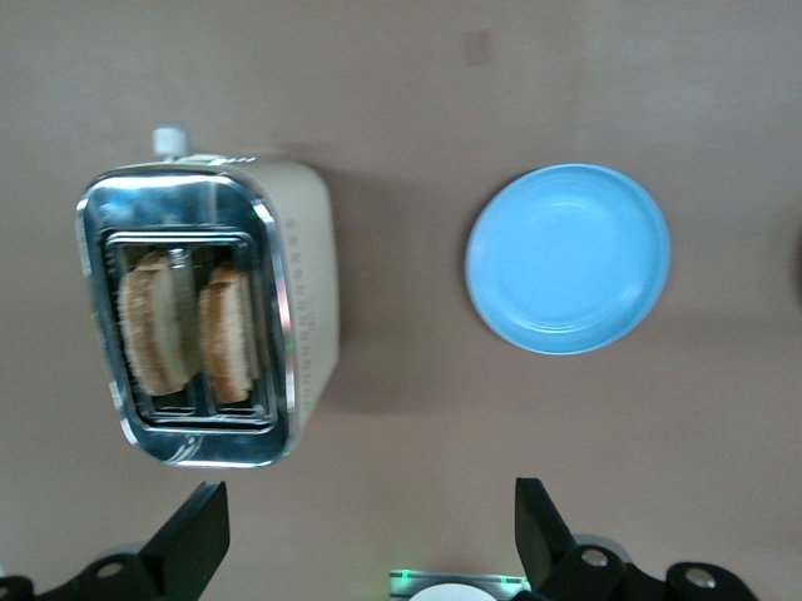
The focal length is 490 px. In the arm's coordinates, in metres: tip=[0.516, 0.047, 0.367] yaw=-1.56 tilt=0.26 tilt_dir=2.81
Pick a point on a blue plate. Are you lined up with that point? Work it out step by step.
Blue plate: pixel (567, 262)
Spot straight below the gripper: (425, 248)
Gap right in the picture ≈ 0.148 m
Gap up in the picture ≈ -0.013 m
Picture right, in the arm's axes = (cos(yaw), sin(yaw)) = (cos(-1.56), sin(-1.56)) = (0.011, -1.000)
Picture up, in the arm's axes = (-sin(yaw), cos(yaw)) = (1.000, 0.011)
Move = gap right · picture right + gap up · picture up = 0.148 · (0.011, -1.000) + (-0.013) · (1.000, 0.011) = (-0.011, -0.148) m
Goal = tip + move = (0.516, 0.047) + (-0.011, -0.148) = (0.505, -0.101) m
Distance to move = √((-0.011)² + (-0.148)²) = 0.148 m
Lined up (within 0.02 m)? 0.148 ≥ 0.02, so no
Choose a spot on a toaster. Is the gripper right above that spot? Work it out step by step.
Toaster: pixel (168, 228)
Spot straight below the gripper: (425, 248)
Gap right in the picture ≈ -0.173 m
Gap up in the picture ≈ 0.056 m
Picture right, in the arm's axes = (cos(yaw), sin(yaw)) = (cos(-1.56), sin(-1.56)) = (0.011, -1.000)
Picture up, in the arm's axes = (-sin(yaw), cos(yaw)) = (1.000, 0.011)
Move = gap right · picture right + gap up · picture up = -0.173 · (0.011, -1.000) + 0.056 · (1.000, 0.011) = (0.054, 0.174) m
Goal = tip + move = (0.516, 0.047) + (0.054, 0.174) = (0.570, 0.221) m
Distance to move = √(0.054² + 0.174²) = 0.182 m
Lined up (within 0.02 m)? 0.182 ≥ 0.02, so no
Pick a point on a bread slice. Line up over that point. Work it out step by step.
Bread slice: pixel (148, 319)
Spot straight below the gripper: (425, 248)
Gap right in the picture ≈ -0.175 m
Gap up in the picture ≈ 0.002 m
Picture right, in the arm's axes = (cos(yaw), sin(yaw)) = (cos(-1.56), sin(-1.56)) = (0.011, -1.000)
Picture up, in the arm's axes = (-sin(yaw), cos(yaw)) = (1.000, 0.011)
Move = gap right · picture right + gap up · picture up = -0.175 · (0.011, -1.000) + 0.002 · (1.000, 0.011) = (0.000, 0.175) m
Goal = tip + move = (0.516, 0.047) + (0.000, 0.175) = (0.516, 0.222) m
Distance to move = √(0.000² + 0.175²) = 0.175 m
Lined up already (within 0.02 m)? 0.175 ≥ 0.02, so no
